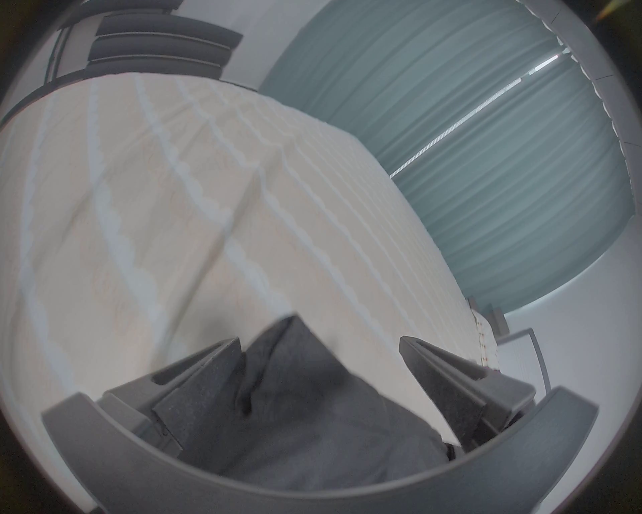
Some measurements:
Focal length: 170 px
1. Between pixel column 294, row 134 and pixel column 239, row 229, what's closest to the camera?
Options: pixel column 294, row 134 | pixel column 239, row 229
pixel column 239, row 229
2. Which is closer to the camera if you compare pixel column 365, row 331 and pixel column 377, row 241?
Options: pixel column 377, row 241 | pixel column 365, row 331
pixel column 365, row 331
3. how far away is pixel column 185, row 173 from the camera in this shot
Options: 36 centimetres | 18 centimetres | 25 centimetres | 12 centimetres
12 centimetres
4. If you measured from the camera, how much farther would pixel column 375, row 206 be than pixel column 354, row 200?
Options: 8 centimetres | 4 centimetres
8 centimetres
